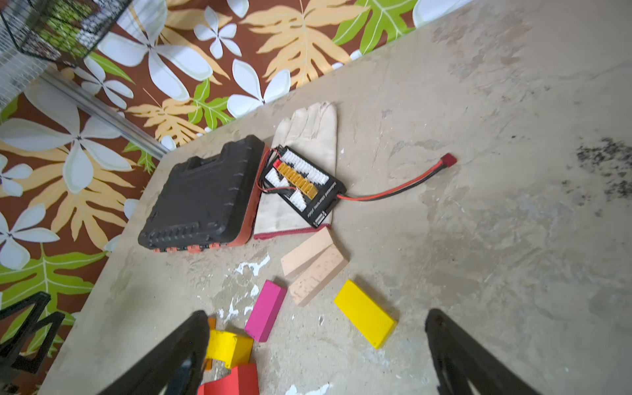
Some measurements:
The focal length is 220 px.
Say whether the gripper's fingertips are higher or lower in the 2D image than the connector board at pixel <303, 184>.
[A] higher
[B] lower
[B]
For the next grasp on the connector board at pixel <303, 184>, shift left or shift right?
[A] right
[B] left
[B]
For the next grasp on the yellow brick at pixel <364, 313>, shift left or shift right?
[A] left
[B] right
[B]
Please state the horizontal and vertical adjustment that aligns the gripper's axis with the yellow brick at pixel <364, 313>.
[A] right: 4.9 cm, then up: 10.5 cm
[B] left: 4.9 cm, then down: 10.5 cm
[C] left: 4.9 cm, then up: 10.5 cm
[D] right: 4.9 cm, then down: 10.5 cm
[D]
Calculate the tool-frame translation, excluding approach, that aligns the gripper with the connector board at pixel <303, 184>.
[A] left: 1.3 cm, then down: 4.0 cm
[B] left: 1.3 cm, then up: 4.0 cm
[A]
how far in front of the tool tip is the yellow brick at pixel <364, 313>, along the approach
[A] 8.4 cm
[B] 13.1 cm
[A]
